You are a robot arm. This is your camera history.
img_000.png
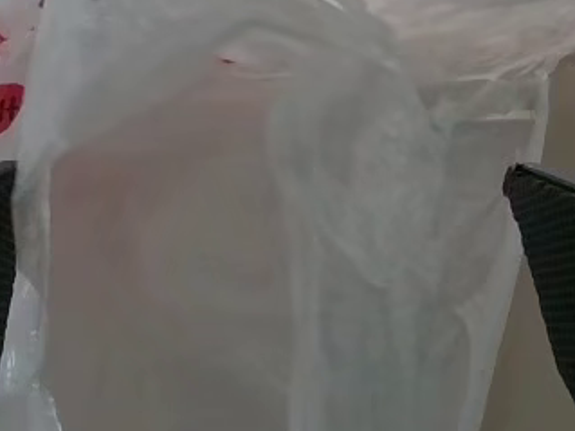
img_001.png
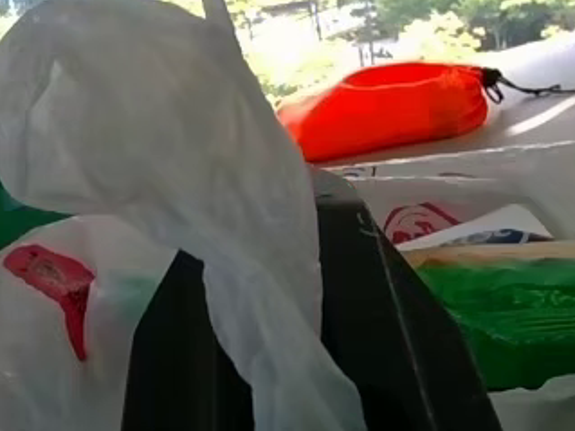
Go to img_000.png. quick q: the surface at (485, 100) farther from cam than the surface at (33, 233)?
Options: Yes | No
Yes
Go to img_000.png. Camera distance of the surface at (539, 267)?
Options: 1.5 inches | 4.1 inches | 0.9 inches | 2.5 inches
4.1 inches
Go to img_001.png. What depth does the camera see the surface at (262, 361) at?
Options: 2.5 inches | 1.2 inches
2.5 inches
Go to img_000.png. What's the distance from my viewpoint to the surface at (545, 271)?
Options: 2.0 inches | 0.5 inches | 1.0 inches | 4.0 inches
4.0 inches
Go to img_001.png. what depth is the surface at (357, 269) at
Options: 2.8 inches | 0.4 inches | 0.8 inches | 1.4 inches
2.8 inches
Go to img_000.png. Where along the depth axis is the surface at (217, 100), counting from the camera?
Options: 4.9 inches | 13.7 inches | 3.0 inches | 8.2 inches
4.9 inches
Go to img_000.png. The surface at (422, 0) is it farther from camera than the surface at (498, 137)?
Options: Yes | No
Yes
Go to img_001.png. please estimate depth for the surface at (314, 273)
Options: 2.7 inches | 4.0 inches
2.7 inches
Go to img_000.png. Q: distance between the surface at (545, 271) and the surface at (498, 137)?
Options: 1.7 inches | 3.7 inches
3.7 inches
